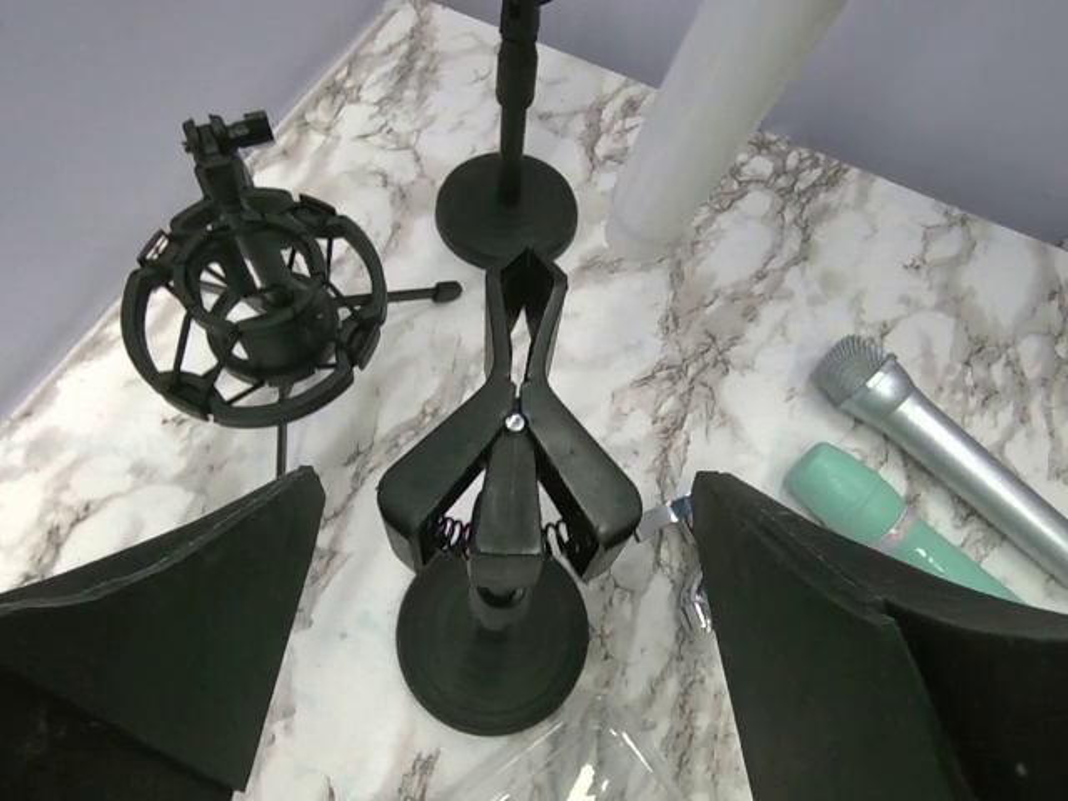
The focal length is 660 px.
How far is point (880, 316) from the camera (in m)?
0.50
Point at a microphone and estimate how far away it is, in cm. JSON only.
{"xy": [861, 379], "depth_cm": 43.0}
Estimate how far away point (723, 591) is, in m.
0.13
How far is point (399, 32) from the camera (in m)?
0.59
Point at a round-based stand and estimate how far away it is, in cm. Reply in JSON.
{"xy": [488, 683], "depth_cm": 35.4}
